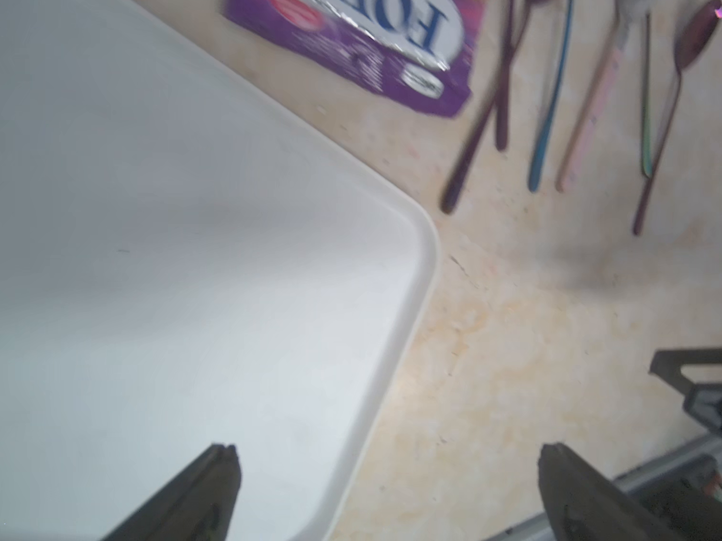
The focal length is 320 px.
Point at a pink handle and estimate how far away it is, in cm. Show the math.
Location: (607, 73)
Edge pixels: (562, 191), (618, 46)
Apparent size = √((618 − 562)² + (191 − 46)²) = 155 px
Real size ≈ 12.3 cm
Depth = focal length × real size ÷ apparent size = 320 × 12.3 ÷ 155 = 25.4 cm
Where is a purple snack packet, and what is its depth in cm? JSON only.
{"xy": [387, 25], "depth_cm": 15.5}
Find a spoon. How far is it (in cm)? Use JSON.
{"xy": [694, 39], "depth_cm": 29.2}
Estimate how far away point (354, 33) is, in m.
0.151
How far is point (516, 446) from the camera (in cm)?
26.9
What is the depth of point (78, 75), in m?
0.129
